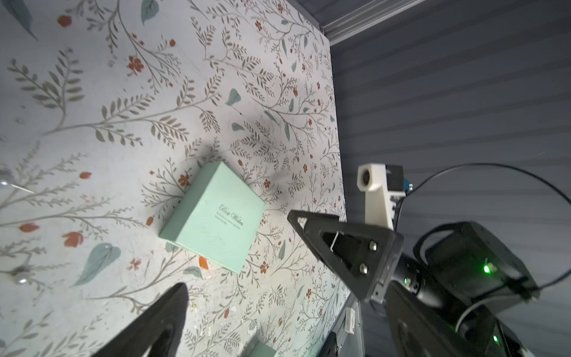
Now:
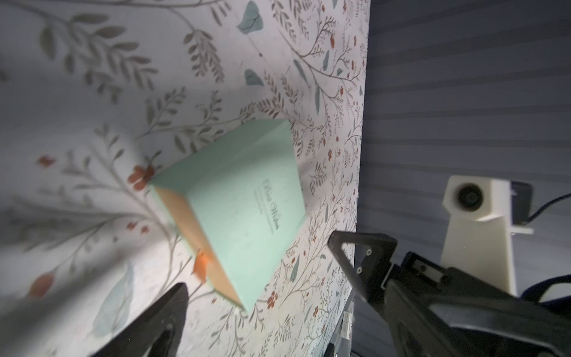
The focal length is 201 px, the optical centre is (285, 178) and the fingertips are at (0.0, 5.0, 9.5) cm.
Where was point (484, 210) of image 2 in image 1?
[370, 183]
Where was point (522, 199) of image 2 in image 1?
[397, 175]
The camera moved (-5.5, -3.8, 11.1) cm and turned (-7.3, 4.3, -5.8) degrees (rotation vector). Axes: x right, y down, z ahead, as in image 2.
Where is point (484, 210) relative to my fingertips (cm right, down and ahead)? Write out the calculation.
Match in image 1: (370, 183)
Lens distortion: small
Without the rotation = (370, 183) rotated by (7.3, -4.3, 5.8) degrees = (353, 165)
Shift in x = 353 - 484 = -131 px
Pixels from centre = 353 - 285 = 68 px
Depth = (focal length * move right - pixels from centre * move ahead) / shift = (201 * (-5.5) - 68 * 11.1) / (-131) = (-1105.5 - 754.8) / (-131) = -1860.3 / (-131) = 14.2 cm
Right of the camera ~ 14.1 cm
Down from the camera ~ 2.1 cm
Offset = (right, down, depth) - fingertips = (14.1, 2.1, 14.2) - (0.0, 5.0, 9.5) = (14.1, -2.9, 4.7) cm
Between the fingers? no
